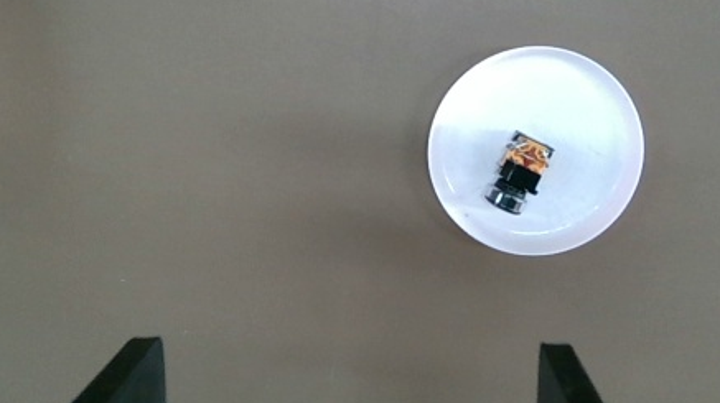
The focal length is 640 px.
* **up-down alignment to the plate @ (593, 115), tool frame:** Up by 23 mm
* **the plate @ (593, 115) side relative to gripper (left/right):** Right
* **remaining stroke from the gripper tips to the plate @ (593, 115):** 395 mm
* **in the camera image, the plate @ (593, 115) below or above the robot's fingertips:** Above
